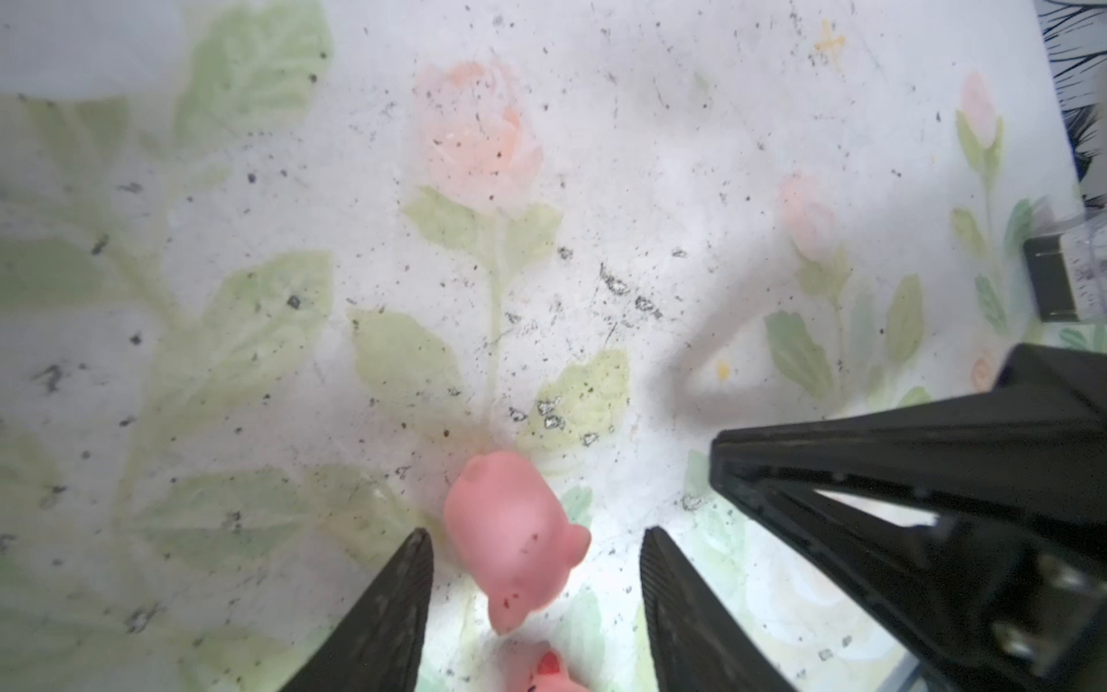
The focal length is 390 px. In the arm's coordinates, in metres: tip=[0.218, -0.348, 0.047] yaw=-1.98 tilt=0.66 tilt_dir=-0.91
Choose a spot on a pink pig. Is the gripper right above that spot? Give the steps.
Pink pig: pixel (515, 540)
Going straight down, the gripper lands at: (525, 544)
Gap right in the picture ≈ -0.003 m
Gap up in the picture ≈ 0.002 m
Picture right, in the arm's axes = (cos(yaw), sin(yaw)) = (cos(-1.98), sin(-1.98)) = (-0.398, -0.917)
Picture up, in the arm's axes = (-sin(yaw), cos(yaw)) = (0.917, -0.398)
Move = gap right · picture right + gap up · picture up = -0.003 · (-0.398, -0.917) + 0.002 · (0.917, -0.398) = (0.003, 0.002) m
New position = tip + move = (0.218, -0.348) + (0.003, 0.002) = (0.221, -0.346) m
Length of the move = √(0.003² + 0.002²) = 0.004 m
Lined up (within 0.02 m)? 0.004 < 0.02, so yes
